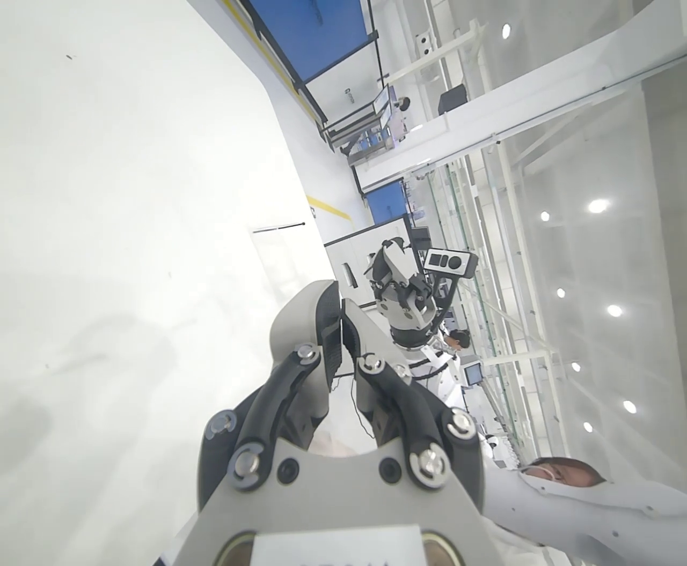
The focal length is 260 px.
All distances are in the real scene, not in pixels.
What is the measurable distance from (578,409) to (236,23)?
6.32 m

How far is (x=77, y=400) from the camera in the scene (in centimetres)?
13.5

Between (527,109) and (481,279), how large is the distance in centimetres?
295.2

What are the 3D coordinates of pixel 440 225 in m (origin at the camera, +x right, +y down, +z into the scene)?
(2.028, -1.489, 4.864)

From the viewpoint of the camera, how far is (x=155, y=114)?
0.778ft

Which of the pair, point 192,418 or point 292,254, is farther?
point 292,254

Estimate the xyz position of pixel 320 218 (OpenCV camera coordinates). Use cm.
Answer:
(-19.1, -76.2, 229.0)

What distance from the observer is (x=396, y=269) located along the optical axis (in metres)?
0.25

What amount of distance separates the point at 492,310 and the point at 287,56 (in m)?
5.00

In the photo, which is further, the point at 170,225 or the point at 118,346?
the point at 170,225

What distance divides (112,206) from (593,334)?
15.992 ft

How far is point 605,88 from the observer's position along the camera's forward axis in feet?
7.12

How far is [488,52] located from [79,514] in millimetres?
5740

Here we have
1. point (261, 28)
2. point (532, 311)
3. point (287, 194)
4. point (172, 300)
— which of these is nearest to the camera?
point (172, 300)

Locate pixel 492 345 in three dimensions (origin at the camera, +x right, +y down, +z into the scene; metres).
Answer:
(3.137, 0.974, 4.982)

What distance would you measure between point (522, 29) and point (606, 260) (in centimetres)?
312.9

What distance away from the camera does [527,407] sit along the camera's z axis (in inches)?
181.73

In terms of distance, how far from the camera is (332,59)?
2.29 meters

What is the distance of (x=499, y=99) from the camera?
8.736 feet

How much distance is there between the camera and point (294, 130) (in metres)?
2.18

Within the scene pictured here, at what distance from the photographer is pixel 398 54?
4.15m

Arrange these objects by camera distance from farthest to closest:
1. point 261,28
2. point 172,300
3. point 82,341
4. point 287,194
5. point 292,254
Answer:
point 261,28 → point 287,194 → point 292,254 → point 172,300 → point 82,341

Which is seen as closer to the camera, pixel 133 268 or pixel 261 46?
pixel 133 268
